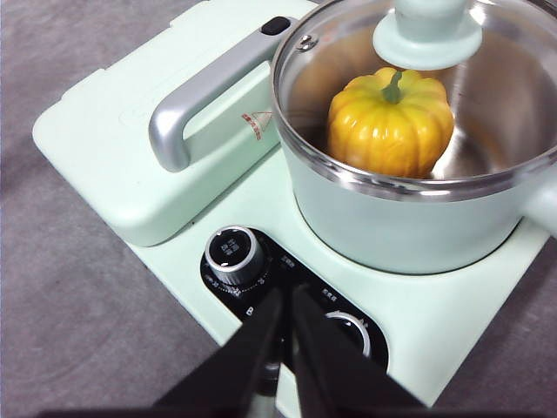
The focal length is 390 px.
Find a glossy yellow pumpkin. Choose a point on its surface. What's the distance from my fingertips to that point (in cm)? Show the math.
Where the fingertips would meet: at (288, 301), depth ≈ 12.3 cm
Glossy yellow pumpkin: at (392, 121), depth ≈ 23.9 cm
Ahead = object depth - fingertip depth = 23.9 - 12.3 = 11.6 cm
Right of the fingertips ≈ 6.4 cm
Down from the fingertips ≈ -8.2 cm
Total distance = √(ahead² + right² + down²) = √(11.6² + 6.4² + (-8.2)²) = 15.6 cm
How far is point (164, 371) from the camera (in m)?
0.283
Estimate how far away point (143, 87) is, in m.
0.325
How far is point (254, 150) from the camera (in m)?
0.293
